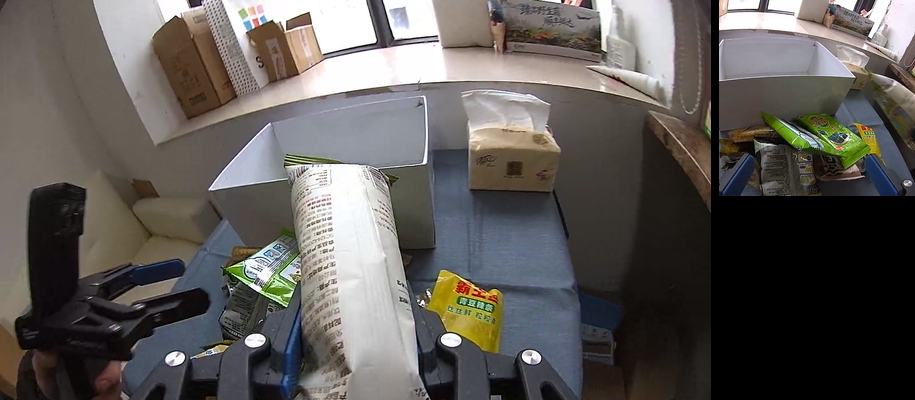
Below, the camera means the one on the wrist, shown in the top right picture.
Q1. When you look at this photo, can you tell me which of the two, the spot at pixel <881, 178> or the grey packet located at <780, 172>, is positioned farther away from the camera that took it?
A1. The grey packet located at <780, 172>, I'd say.

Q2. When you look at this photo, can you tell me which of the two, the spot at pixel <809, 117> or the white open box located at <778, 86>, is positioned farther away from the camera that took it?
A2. The spot at pixel <809, 117>, I'd say.

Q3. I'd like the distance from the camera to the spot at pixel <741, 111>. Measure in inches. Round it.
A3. That's 8 inches.

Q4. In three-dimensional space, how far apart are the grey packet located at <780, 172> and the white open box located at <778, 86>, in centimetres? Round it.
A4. approx 13 centimetres

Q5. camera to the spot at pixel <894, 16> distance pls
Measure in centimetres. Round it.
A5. Around 64 centimetres.

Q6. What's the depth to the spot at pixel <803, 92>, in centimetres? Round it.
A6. Looks like 25 centimetres.

